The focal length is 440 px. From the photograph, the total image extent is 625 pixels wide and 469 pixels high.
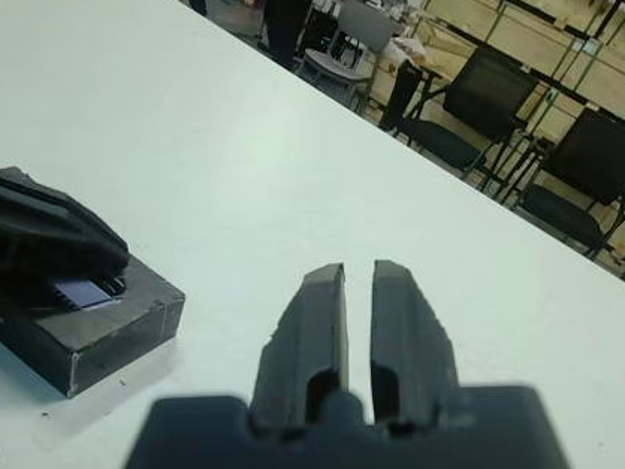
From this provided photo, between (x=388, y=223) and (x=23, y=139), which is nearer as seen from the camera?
(x=23, y=139)

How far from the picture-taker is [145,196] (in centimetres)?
30.1

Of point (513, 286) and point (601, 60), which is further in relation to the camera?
point (601, 60)

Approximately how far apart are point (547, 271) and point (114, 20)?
1.950 feet

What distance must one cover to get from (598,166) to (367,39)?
158.7 cm

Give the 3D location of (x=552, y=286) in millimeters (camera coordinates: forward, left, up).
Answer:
(441, -251, -53)

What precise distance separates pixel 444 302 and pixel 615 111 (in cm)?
306.4

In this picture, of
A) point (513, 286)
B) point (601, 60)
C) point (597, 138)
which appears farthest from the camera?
point (601, 60)

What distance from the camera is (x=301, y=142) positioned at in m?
0.50

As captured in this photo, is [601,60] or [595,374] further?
[601,60]

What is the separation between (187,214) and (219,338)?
0.11 metres

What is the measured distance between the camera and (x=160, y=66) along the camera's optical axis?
0.52 meters

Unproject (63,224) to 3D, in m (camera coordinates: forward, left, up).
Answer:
(0.178, 0.093, 0.003)

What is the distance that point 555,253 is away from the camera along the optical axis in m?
0.53

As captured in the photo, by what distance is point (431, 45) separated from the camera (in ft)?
10.48

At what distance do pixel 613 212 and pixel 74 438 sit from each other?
120.63 inches

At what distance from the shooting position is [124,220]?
0.27 metres

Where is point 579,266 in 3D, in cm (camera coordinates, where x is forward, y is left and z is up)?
(52.8, -33.5, -3.9)

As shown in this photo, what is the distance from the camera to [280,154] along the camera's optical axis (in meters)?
0.45

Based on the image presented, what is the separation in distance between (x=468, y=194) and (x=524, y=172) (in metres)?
2.29

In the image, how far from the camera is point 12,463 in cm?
14.2

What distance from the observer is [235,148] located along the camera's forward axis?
41.8 centimetres

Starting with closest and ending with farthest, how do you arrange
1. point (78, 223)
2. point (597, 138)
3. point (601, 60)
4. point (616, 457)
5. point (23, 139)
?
1. point (78, 223)
2. point (616, 457)
3. point (23, 139)
4. point (597, 138)
5. point (601, 60)
